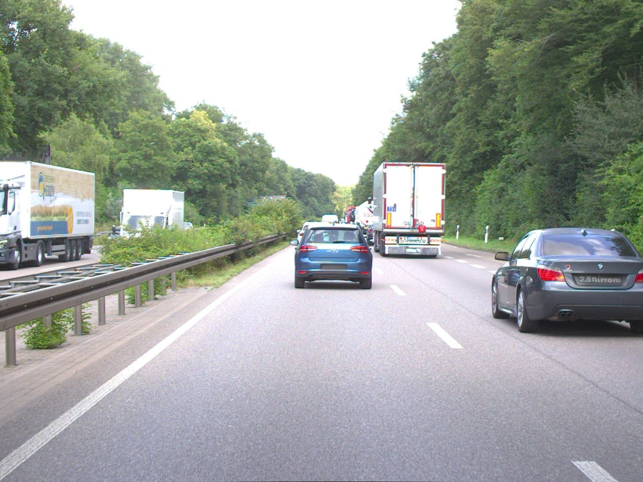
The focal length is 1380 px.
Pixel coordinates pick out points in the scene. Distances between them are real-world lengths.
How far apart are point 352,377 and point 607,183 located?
4348 centimetres

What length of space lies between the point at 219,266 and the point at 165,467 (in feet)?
88.9

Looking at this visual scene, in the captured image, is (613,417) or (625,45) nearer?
(613,417)

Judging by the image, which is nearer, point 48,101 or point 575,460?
point 575,460

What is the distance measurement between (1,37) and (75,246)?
1546 centimetres

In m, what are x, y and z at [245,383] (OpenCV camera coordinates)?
(-0.71, 1.32, 12.82)

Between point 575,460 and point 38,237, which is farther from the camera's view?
point 38,237

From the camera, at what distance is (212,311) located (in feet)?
73.6

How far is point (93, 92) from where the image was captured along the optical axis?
7952 cm

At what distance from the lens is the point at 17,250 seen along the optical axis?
163 ft

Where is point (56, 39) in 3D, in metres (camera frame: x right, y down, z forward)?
(-14.96, -11.32, 77.68)

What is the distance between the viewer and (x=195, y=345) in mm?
16733

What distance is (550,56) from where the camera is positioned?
6385 centimetres

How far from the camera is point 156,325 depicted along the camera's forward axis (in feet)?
64.5

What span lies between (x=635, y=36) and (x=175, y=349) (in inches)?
1826

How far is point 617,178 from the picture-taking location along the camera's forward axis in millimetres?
52553

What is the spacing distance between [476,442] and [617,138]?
151ft

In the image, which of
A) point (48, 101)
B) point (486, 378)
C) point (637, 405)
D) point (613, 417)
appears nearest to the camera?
point (613, 417)

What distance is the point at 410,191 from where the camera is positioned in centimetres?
5637

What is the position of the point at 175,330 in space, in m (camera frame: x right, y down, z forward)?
(-1.98, 1.21, 18.75)

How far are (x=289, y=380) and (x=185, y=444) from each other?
151 inches

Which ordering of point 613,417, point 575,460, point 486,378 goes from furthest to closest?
point 486,378 → point 613,417 → point 575,460

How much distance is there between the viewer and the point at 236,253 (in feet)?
135
